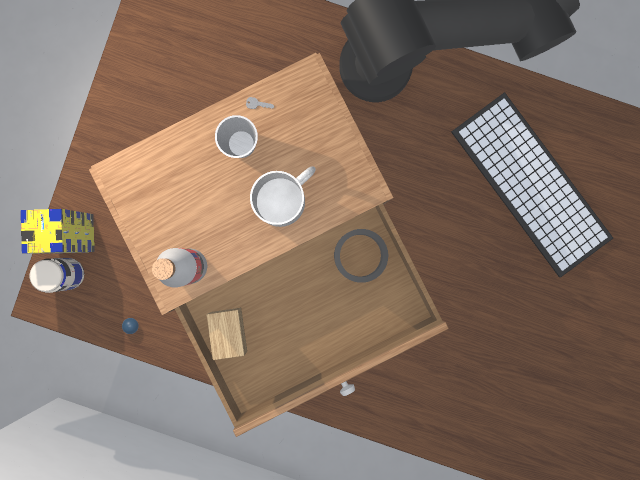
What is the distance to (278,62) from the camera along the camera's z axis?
1.56 m

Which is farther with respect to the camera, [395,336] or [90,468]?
[90,468]

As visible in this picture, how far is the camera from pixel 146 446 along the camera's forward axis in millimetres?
1998

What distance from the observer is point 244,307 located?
56.61 inches

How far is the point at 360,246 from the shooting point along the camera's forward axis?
1.44m

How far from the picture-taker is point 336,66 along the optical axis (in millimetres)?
1564

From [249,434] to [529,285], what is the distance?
95.9 centimetres

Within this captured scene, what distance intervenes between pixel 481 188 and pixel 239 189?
508 millimetres

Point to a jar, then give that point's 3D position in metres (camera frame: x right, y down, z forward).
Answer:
(56, 274), at (-0.475, 0.062, 1.420)

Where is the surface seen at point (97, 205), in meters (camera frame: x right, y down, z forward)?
(-0.440, -0.068, 1.560)

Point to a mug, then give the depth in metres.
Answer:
[279,197], 1.335 metres

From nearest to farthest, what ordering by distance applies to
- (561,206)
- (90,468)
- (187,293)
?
(187,293) < (561,206) < (90,468)

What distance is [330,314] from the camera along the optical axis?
143.8 centimetres

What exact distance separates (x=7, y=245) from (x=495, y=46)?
4.752 feet

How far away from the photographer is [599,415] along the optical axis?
1.55 meters

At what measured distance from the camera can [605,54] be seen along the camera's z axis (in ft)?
7.12

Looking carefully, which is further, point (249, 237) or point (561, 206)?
point (561, 206)

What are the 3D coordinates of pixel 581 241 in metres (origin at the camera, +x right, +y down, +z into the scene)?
(0.512, 0.003, 1.542)

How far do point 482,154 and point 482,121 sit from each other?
0.213ft
